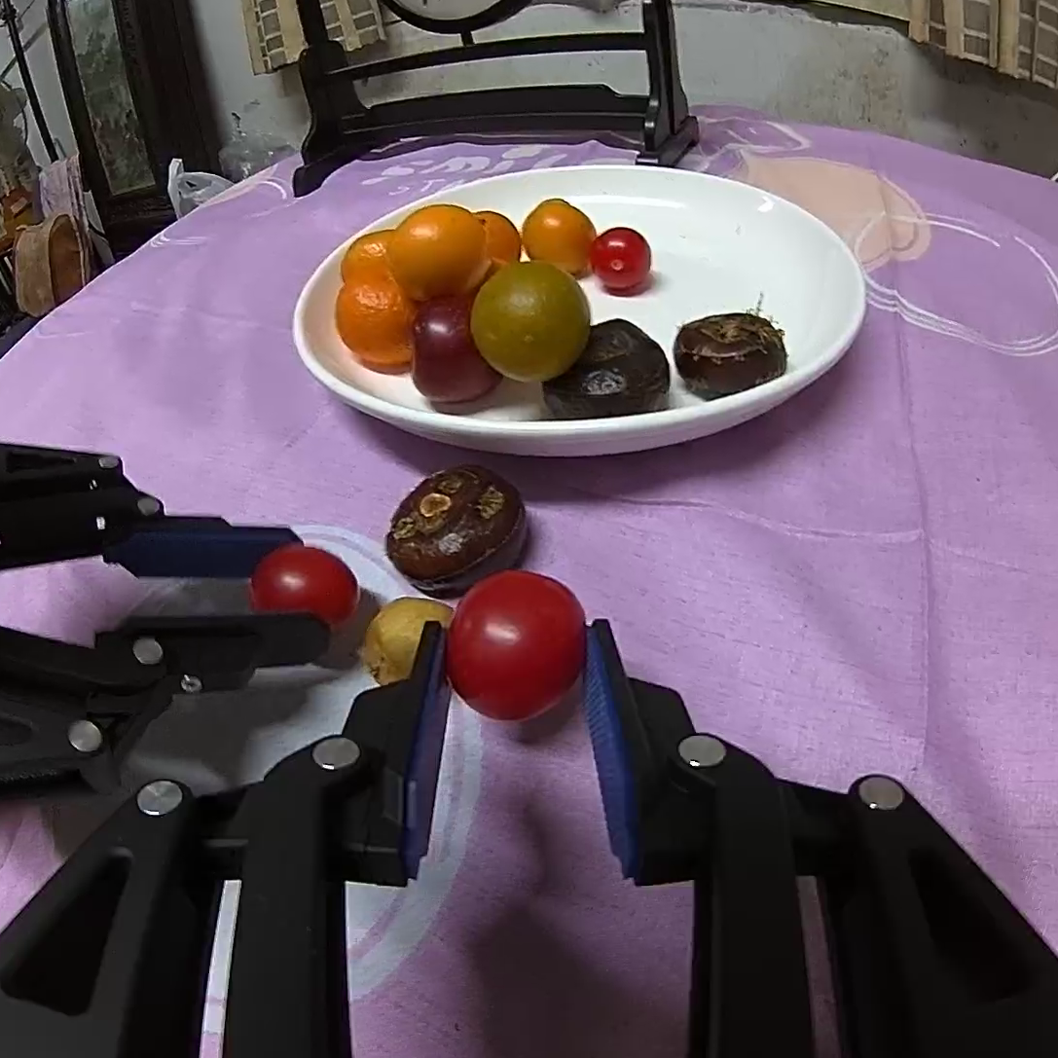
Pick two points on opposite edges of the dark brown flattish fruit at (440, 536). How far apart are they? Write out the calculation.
Actual span ~ 4.1 cm
Edge pixels: (392, 562), (520, 494)
Span in the image = sqrt((520 - 392)**2 + (562 - 494)**2) = 145 px
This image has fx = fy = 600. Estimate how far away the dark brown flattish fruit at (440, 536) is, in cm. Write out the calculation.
Distance = focal length * actual span / span in the image = 600 * 4.1 / 145 = 17.0 cm
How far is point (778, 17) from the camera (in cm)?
66.7
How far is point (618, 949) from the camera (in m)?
0.100
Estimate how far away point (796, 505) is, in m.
0.175
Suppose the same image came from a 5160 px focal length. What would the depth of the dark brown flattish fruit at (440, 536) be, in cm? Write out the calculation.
Distance = focal length * actual span / span in the image = 5160 * 4.1 / 145 = 145.9 cm
